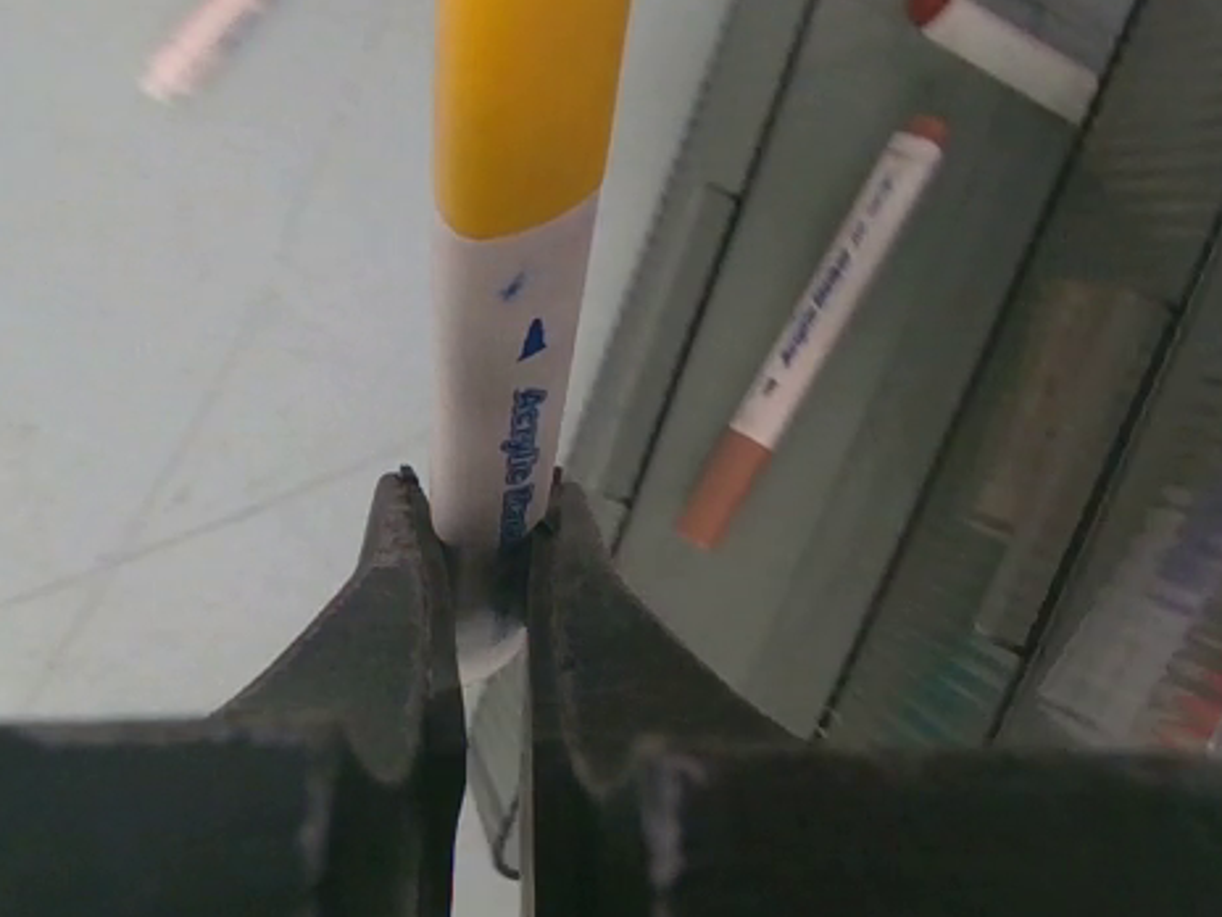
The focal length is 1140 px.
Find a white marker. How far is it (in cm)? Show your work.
Pixel: (904, 169)
Endpoints: (690, 542), (933, 120)
Apparent span = sqrt((933 - 690)**2 + (542 - 120)**2) = 487 px
Real span ~ 12.3 cm
Distance = focal length * real span / apparent span = 1140 * 12.3 / 487 = 28.8 cm
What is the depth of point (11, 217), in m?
0.26
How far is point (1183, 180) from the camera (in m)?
0.21
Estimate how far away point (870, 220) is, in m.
0.28
